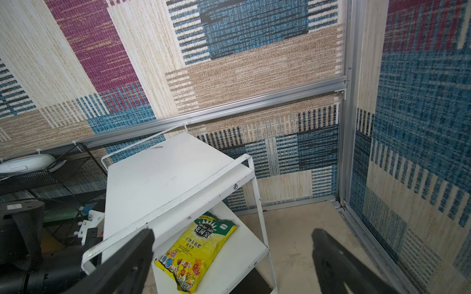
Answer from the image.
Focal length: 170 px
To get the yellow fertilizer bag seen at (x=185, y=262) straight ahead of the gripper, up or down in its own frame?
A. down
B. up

A. down

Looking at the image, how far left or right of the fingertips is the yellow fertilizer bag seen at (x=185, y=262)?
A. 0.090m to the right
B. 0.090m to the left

B. 0.090m to the left

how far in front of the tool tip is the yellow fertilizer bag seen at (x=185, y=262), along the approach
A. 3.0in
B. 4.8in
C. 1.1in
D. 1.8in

B. 4.8in

